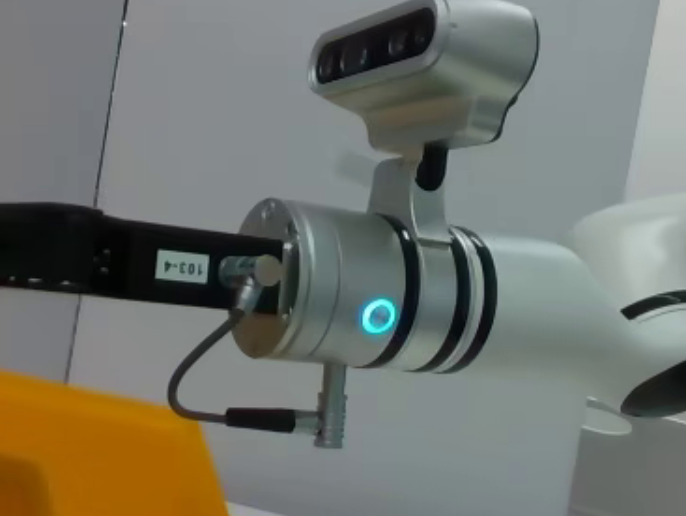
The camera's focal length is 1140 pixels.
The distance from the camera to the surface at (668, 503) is 168 centimeters.
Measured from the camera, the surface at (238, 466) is 89 centimeters away.
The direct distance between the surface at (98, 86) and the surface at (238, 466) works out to 31 centimeters.
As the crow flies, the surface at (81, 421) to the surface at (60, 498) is 4 centimeters.
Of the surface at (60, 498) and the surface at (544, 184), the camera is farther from the surface at (544, 184).
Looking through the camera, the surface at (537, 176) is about 85 centimeters away.
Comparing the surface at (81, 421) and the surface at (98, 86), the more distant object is the surface at (98, 86).
